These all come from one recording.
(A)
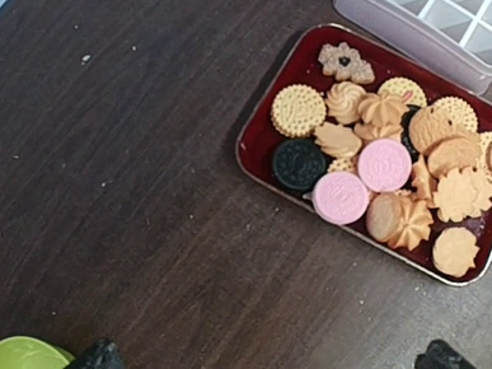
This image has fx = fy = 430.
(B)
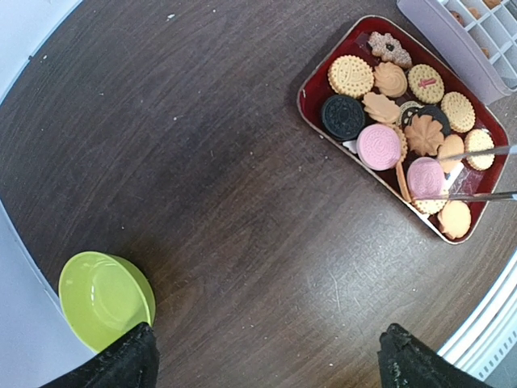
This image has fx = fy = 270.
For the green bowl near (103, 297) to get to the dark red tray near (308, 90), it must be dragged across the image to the right.
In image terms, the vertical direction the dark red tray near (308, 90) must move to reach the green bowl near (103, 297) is down.
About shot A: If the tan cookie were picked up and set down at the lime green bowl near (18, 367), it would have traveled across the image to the left.
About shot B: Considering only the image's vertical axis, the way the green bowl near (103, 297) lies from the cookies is down.
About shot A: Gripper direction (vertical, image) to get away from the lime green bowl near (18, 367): up.
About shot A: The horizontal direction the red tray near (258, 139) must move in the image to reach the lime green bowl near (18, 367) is left.
